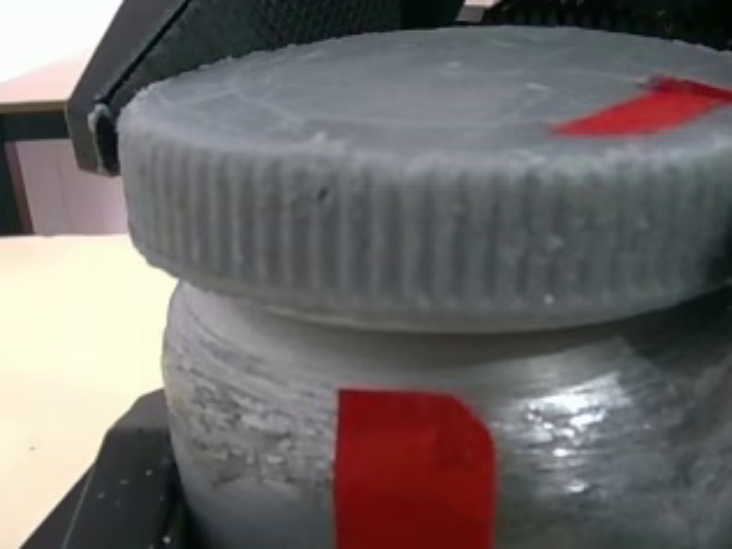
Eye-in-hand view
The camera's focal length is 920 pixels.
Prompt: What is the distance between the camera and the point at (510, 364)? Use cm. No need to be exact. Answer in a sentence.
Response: The point at (510, 364) lies at roughly 6 cm from the camera.

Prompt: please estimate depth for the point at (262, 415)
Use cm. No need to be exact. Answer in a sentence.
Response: The point at (262, 415) has a depth from the camera of 6 cm.

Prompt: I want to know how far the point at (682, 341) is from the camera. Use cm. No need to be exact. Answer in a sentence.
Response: In camera coordinates, the point at (682, 341) has a depth of 6 cm.

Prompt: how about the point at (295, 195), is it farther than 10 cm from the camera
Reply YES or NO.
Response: NO

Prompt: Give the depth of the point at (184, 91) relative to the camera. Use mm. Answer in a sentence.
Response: Along the camera's viewing axis, the point at (184, 91) is 71 mm out.

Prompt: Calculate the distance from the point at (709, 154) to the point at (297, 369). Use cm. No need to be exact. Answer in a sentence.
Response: The direct distance between the point at (709, 154) and the point at (297, 369) works out to 3 cm.

